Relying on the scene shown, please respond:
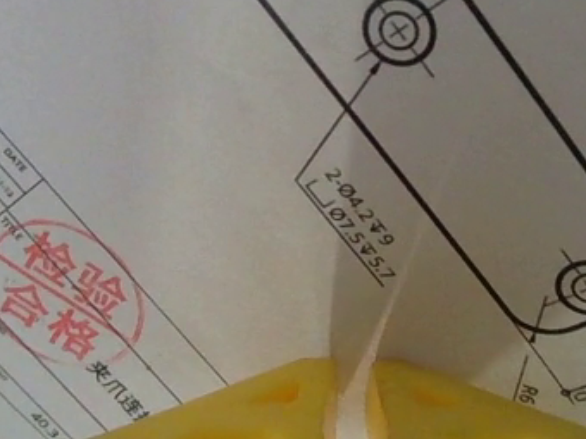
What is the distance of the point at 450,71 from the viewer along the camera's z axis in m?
0.069

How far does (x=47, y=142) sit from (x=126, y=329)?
31 mm

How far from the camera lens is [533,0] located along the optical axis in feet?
0.203

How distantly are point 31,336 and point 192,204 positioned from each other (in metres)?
0.043

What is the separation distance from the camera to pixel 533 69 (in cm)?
6.5

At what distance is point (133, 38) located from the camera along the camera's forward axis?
80mm

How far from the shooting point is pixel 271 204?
8.5 centimetres

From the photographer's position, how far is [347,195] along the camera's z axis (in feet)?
0.265

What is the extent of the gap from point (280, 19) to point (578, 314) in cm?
4.8

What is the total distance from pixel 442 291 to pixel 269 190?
2.5 centimetres

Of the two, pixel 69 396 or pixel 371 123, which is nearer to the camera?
pixel 371 123

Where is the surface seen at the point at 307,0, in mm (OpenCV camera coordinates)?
(2, -23, 70)

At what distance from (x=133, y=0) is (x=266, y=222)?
3.1 centimetres

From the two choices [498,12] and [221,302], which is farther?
[221,302]

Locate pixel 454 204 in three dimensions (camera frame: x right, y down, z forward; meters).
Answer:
(0.018, -0.002, 0.076)

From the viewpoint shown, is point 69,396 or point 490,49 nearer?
point 490,49

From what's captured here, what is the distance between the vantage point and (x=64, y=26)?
8.3 cm

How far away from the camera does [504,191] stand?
7.3 cm

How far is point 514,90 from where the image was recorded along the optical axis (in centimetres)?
6.7

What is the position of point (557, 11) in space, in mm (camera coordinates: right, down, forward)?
(25, -20, 62)
